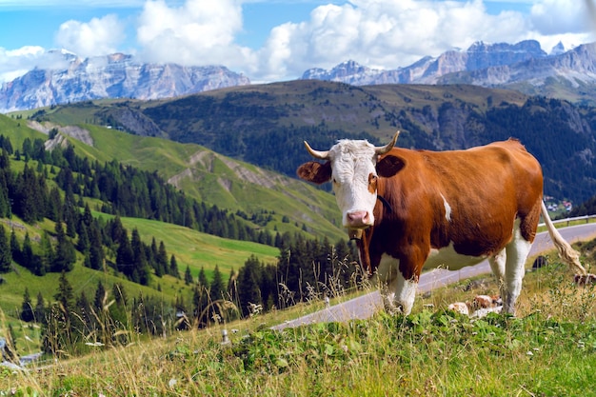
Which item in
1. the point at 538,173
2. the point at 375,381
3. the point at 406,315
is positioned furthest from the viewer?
the point at 538,173

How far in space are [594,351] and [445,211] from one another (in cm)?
381

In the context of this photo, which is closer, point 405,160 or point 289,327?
point 289,327

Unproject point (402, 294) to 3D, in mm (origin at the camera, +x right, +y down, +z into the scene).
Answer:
(1735, 1600, 10406)

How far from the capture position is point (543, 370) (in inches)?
277

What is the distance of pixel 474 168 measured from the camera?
1202 centimetres

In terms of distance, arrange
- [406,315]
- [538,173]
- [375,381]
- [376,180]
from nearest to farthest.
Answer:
[375,381]
[406,315]
[376,180]
[538,173]

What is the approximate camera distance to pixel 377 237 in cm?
1048

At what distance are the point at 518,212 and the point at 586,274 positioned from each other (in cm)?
179

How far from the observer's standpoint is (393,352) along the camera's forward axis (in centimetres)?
757

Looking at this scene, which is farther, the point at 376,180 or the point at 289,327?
the point at 376,180

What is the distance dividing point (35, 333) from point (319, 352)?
3.69 meters

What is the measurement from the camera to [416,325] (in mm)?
8289

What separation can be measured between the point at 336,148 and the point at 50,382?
5.64m

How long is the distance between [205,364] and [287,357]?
1085 mm

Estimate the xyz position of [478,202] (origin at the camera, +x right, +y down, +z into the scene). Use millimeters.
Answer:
(3339, 70, 11570)

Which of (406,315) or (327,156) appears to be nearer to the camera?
(406,315)

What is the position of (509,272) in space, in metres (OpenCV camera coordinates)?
(4.30, 1.51, 12.69)

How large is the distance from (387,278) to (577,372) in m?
3.91

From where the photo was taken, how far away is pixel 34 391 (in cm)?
695

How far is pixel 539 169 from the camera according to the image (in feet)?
43.2

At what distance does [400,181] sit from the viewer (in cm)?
1077

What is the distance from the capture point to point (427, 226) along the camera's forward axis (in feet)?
35.1
